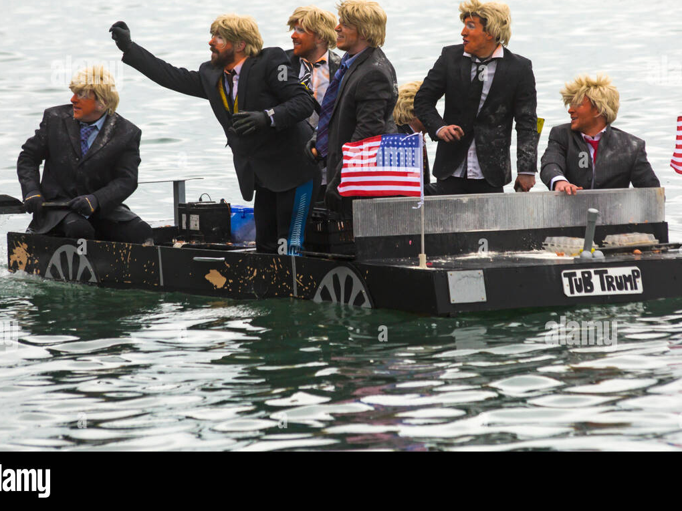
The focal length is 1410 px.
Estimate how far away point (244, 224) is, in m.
11.789
